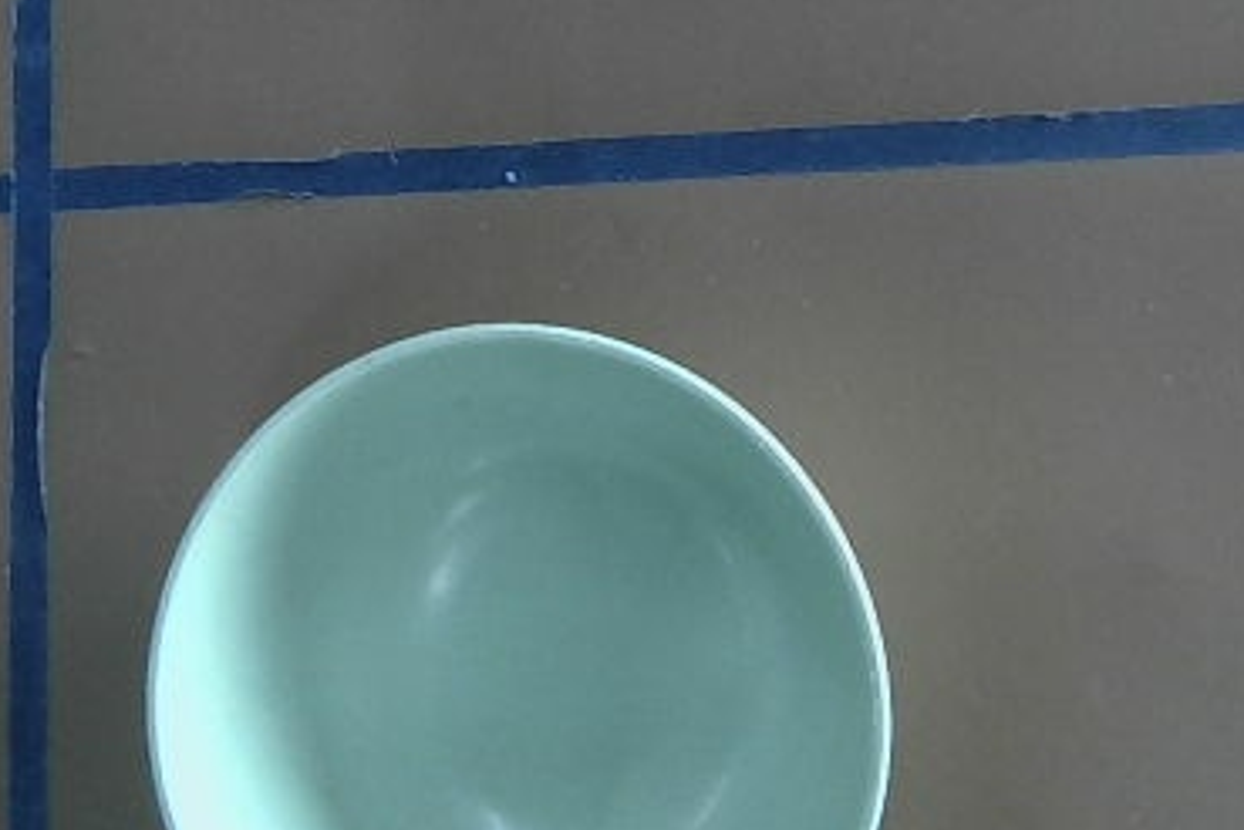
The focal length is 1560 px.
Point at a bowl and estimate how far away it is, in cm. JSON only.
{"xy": [524, 716], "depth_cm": 33.2}
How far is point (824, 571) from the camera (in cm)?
28.9
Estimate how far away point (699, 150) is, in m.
0.340
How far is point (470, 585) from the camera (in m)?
0.333
